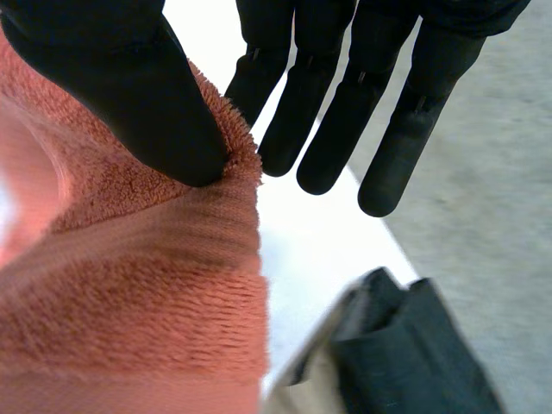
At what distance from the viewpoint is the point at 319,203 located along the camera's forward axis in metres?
0.533

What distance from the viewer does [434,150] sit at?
0.565 meters

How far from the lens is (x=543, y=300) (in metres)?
0.524

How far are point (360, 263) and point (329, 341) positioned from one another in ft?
0.750

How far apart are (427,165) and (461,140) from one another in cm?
6.5

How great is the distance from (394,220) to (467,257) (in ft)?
0.439

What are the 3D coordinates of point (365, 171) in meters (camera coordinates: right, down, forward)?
(0.175, -0.063, 0.645)

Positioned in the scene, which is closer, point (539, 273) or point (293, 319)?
point (293, 319)

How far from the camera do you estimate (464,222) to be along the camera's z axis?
565mm

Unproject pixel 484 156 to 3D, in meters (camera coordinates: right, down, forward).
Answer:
(0.329, -0.074, 0.525)

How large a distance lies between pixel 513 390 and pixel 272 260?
517mm

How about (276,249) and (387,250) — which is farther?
(387,250)

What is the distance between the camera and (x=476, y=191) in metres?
0.542

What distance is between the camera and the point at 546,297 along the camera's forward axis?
0.522 m

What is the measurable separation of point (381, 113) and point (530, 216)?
0.282 metres

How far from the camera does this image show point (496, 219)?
1.758ft

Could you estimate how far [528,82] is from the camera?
0.471 metres

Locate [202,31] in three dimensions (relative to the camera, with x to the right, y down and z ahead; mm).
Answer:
(-117, -285, 558)

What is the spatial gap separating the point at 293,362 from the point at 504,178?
1.414 ft

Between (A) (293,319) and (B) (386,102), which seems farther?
(B) (386,102)

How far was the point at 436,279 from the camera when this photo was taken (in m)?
0.614
